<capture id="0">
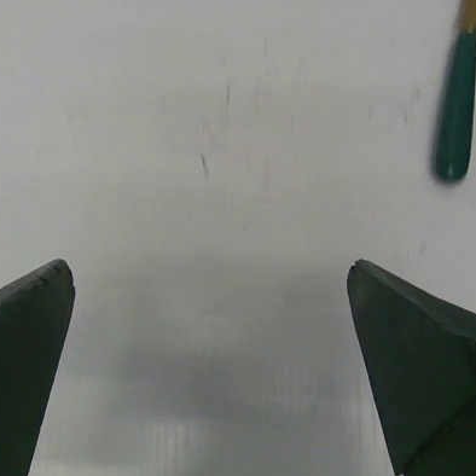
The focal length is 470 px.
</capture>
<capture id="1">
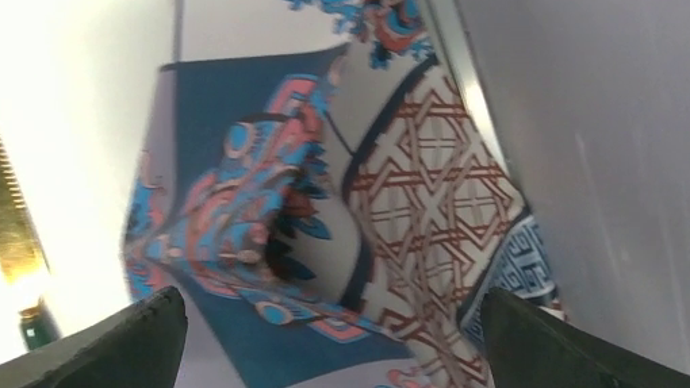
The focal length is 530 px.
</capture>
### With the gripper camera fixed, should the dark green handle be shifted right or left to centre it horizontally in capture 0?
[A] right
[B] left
[B]

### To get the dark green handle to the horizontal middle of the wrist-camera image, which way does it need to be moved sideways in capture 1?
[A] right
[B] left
[A]

